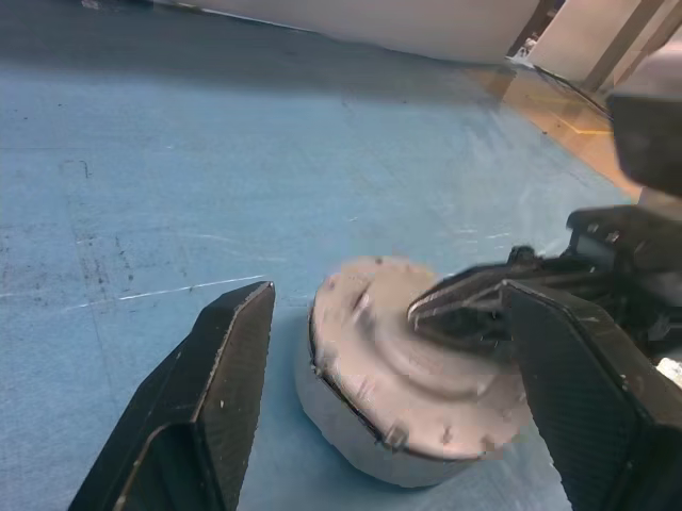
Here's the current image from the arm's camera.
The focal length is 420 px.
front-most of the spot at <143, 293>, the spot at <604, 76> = The spot at <143, 293>
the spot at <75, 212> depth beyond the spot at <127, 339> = 4 centimeters
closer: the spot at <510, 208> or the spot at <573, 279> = The spot at <573, 279>
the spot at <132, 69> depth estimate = 35 centimeters
